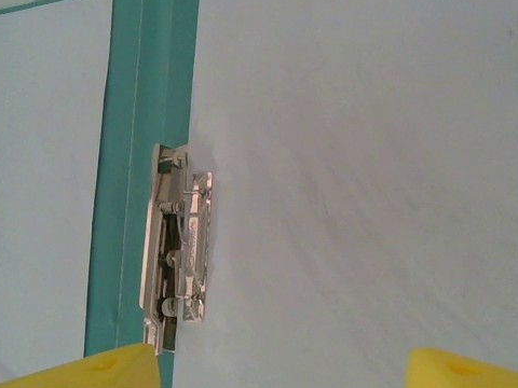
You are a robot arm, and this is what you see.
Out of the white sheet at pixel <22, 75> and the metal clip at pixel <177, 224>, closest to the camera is the metal clip.
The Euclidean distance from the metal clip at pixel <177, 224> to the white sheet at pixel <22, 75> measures 16 cm.
